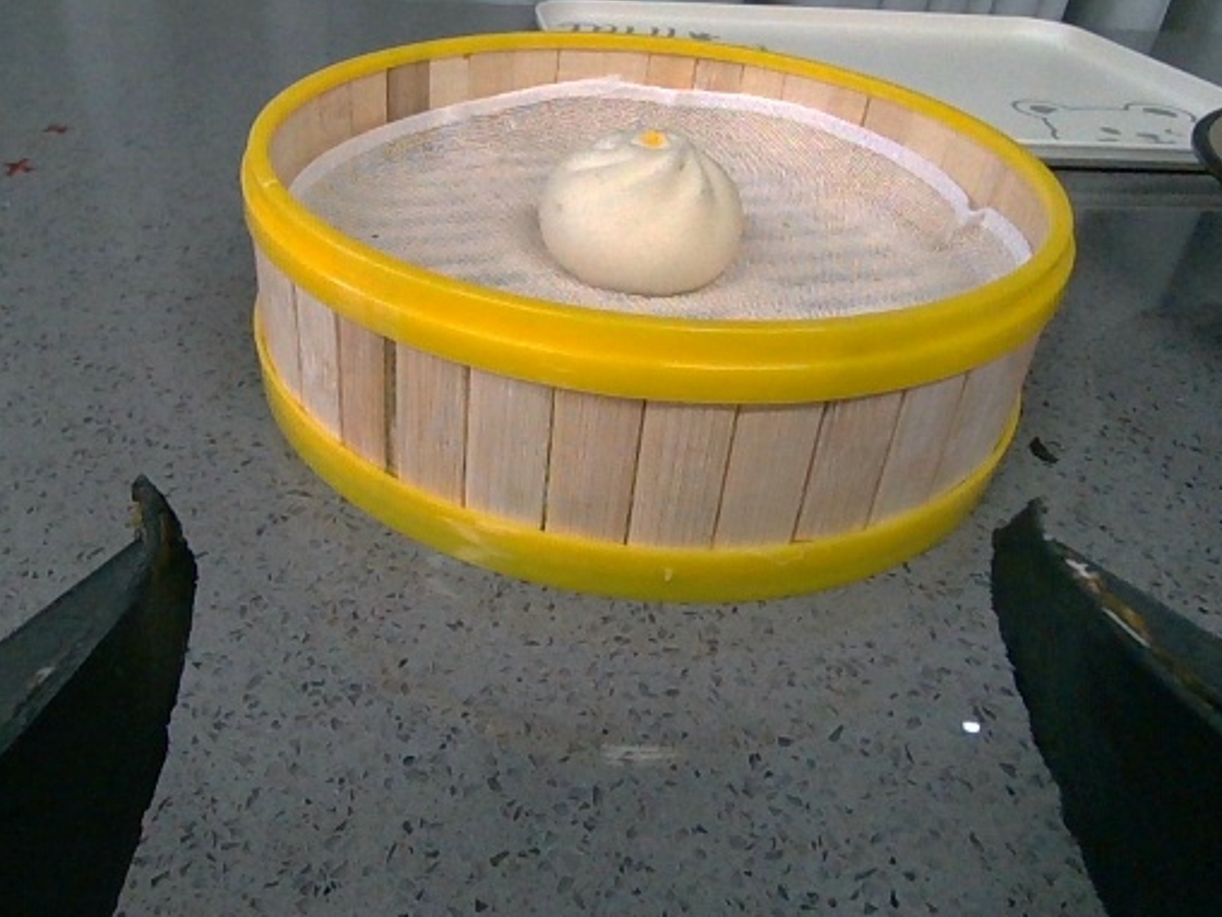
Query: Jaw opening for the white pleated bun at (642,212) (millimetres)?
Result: About 56 mm across.
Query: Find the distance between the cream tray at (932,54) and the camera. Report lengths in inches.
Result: Maybe 25.6 in.
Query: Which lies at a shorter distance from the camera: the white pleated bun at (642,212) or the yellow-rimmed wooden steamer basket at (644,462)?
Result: It looks like the yellow-rimmed wooden steamer basket is nearer.
